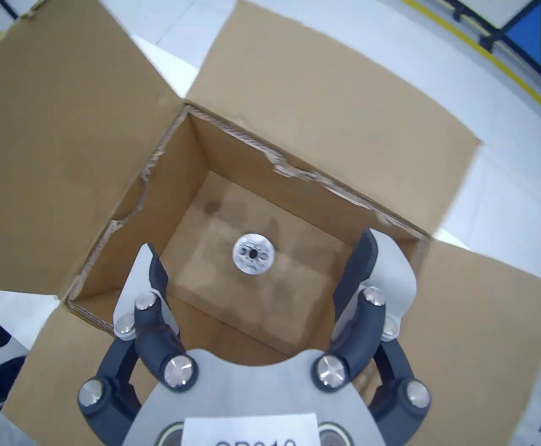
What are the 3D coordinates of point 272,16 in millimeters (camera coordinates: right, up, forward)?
(9, 226, 199)

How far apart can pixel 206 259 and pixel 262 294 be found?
111 millimetres

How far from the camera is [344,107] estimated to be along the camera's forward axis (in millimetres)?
204

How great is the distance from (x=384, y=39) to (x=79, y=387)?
1.950 m

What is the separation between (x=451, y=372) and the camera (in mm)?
175

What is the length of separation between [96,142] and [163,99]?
0.246 feet

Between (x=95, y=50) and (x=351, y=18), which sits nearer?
(x=95, y=50)

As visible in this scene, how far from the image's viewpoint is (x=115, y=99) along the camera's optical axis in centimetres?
15.3

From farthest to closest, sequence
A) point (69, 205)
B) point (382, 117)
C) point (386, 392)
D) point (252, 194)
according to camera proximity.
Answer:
point (252, 194) → point (382, 117) → point (69, 205) → point (386, 392)

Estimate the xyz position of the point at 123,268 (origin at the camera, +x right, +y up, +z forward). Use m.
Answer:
(-0.173, -0.052, 0.249)

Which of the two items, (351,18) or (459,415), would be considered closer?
(459,415)

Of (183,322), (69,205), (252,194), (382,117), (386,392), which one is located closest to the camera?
(386,392)

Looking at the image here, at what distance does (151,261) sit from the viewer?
99mm

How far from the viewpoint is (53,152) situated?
0.135 meters

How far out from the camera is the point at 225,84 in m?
0.208

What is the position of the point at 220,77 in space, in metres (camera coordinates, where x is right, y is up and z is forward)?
(-0.047, 0.158, 0.207)

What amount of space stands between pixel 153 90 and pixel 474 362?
386mm

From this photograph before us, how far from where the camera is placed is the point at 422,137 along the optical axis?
0.205m

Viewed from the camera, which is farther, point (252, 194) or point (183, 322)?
point (252, 194)

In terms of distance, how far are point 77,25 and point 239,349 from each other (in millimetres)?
363

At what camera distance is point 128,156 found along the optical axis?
0.600 feet

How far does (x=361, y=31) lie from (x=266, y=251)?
1.703 metres

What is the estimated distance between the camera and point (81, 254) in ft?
0.599
